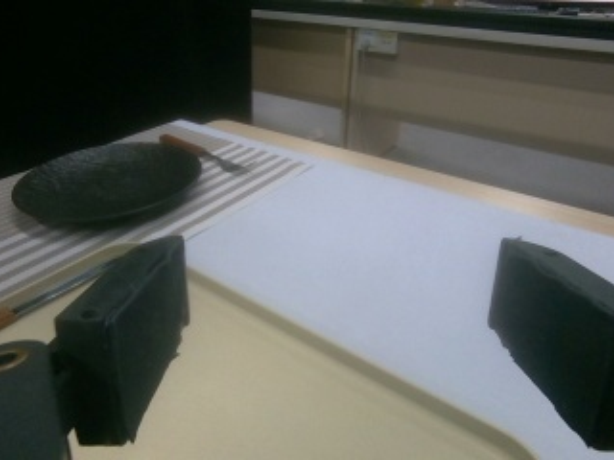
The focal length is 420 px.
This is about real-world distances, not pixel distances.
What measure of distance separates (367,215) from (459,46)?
50.52 inches

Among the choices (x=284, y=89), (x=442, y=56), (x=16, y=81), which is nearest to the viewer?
(x=16, y=81)

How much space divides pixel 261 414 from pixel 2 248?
1.068 feet

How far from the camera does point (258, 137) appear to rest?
0.705m

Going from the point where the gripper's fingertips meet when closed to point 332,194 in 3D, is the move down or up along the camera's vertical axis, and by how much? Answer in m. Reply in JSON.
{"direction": "up", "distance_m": 0.050}

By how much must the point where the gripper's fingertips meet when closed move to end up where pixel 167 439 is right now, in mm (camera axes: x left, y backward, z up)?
(89, -129, -117)

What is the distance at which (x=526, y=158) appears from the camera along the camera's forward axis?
1.603m

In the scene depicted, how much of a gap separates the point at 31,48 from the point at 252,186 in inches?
21.84

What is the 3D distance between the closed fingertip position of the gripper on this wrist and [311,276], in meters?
0.271

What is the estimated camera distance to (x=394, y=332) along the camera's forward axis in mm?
326

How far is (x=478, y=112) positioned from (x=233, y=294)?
4.899 ft

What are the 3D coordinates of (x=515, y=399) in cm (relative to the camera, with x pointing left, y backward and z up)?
(-13.8, -27.6, -11.2)

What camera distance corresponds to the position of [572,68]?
1.374 metres

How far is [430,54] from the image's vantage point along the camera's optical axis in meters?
1.536

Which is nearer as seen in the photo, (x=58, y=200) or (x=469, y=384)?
(x=469, y=384)

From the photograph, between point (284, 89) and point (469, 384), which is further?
point (284, 89)

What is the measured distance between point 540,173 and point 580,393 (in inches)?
69.76

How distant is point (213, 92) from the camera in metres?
1.178

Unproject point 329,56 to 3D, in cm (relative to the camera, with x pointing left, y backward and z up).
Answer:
(-9.0, -170.1, 70.9)

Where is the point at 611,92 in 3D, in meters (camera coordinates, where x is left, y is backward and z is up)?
(-0.990, -1.363, 0.447)

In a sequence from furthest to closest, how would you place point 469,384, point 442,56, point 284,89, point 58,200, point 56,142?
point 284,89
point 442,56
point 56,142
point 58,200
point 469,384

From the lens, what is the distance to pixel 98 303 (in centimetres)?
6.4

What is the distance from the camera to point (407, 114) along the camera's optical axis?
1679 mm

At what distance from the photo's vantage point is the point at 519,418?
265 mm

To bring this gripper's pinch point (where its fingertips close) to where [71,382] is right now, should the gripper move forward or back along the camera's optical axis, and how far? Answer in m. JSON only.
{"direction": "back", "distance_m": 0.050}

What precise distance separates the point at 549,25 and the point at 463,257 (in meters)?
1.293

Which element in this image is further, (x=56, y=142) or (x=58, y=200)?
(x=56, y=142)
